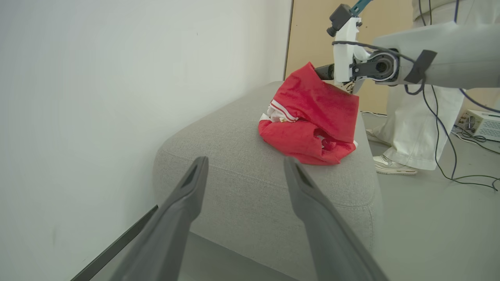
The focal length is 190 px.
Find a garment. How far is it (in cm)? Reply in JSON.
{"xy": [308, 124], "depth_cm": 37.5}
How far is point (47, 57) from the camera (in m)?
0.320
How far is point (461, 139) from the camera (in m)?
1.328
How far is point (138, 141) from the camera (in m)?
0.552
